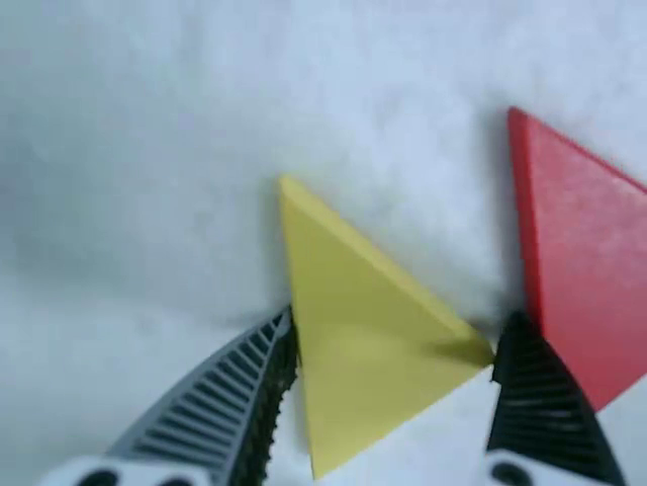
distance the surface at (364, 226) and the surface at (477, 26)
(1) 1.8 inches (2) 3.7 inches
1
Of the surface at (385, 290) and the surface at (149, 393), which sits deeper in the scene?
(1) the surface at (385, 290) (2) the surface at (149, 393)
2
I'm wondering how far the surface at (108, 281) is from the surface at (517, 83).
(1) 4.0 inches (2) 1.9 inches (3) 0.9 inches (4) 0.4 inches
1
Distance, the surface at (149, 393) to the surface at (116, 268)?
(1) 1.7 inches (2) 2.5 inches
1
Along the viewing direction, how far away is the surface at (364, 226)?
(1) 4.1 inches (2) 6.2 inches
1
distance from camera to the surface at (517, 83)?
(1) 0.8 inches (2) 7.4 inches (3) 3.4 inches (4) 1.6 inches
3
